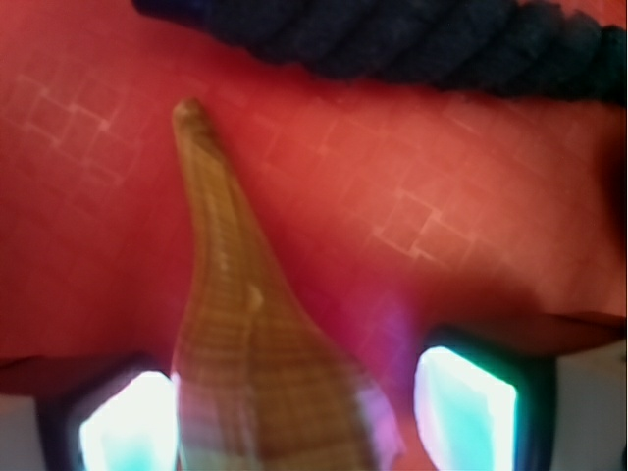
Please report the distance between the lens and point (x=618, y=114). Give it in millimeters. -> 69mm
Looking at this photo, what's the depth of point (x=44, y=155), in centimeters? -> 6.9cm
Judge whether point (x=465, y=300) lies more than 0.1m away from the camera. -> no
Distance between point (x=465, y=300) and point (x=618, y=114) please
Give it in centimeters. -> 6.0cm
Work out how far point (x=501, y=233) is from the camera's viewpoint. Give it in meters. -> 0.073m
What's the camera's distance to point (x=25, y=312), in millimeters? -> 72mm
